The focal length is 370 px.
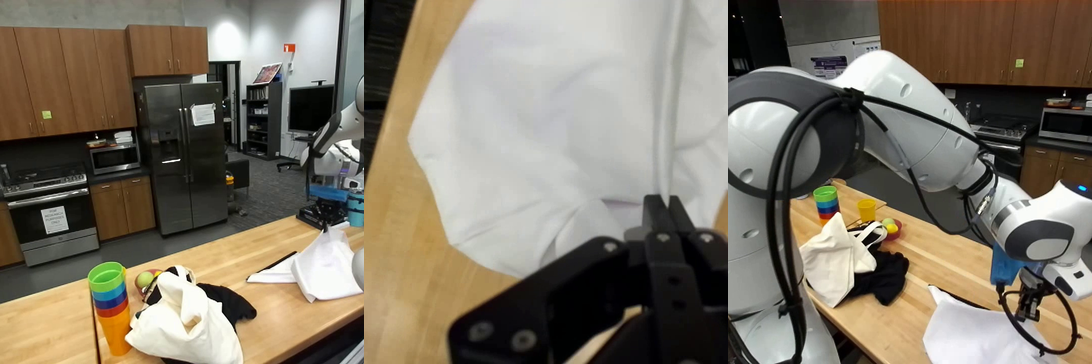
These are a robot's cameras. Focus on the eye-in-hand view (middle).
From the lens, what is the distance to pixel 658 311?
0.081 metres

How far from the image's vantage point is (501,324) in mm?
87

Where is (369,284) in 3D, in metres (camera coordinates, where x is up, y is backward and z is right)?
(-0.095, -0.367, -0.160)

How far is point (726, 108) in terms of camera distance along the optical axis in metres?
0.277

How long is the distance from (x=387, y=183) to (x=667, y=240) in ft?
0.941

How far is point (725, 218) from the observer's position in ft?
1.021

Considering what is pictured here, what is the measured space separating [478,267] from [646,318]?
27.9 cm

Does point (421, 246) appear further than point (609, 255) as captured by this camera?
Yes

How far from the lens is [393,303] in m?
0.368

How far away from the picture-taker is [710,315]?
3.43 inches

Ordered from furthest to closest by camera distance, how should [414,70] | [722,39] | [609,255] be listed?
[414,70]
[722,39]
[609,255]

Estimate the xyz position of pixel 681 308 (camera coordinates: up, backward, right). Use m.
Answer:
(-0.029, -0.082, 0.031)

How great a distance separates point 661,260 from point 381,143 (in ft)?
0.975

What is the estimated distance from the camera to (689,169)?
0.292 metres

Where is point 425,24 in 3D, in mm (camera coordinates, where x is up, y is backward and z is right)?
(126, -315, -95)

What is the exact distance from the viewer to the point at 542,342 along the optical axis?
8.5cm

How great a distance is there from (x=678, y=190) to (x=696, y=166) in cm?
2.4

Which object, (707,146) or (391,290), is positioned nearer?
(707,146)

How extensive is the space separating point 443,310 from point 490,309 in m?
0.297

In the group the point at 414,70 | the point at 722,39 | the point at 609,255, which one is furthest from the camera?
the point at 414,70

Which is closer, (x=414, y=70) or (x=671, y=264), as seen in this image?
(x=671, y=264)

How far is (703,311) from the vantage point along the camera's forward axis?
8.1 centimetres

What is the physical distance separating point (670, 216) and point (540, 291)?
0.066 metres
